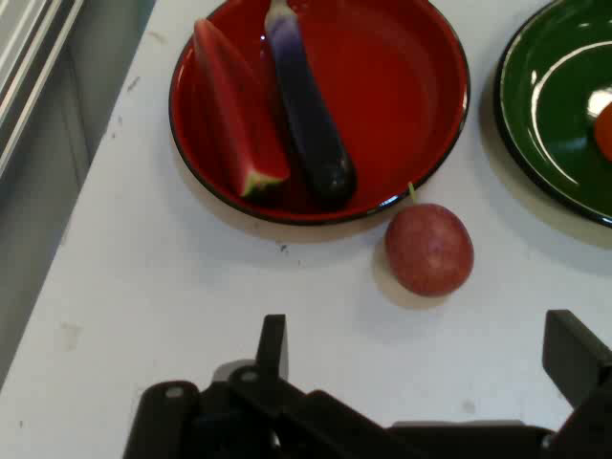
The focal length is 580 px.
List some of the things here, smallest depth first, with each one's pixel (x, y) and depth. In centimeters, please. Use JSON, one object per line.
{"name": "red round fruit", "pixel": [429, 251], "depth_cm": 38.7}
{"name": "red watermelon slice", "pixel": [251, 151], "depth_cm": 40.7}
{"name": "purple eggplant", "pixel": [328, 169], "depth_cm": 43.7}
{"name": "green plate", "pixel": [554, 80], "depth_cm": 47.8}
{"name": "red plate", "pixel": [392, 76], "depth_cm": 50.7}

